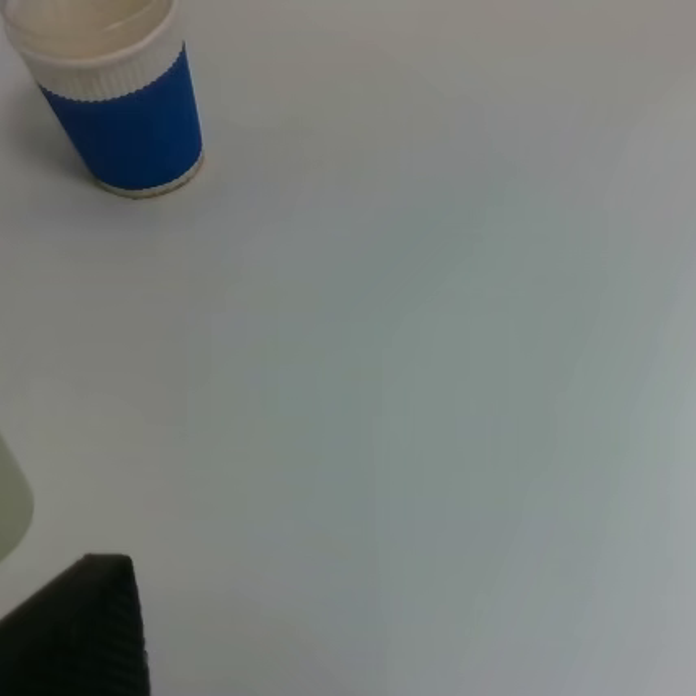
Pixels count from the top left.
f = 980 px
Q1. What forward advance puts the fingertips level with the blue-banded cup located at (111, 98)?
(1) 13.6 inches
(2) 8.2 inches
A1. (1)

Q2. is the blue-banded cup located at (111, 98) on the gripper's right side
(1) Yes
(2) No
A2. (2)

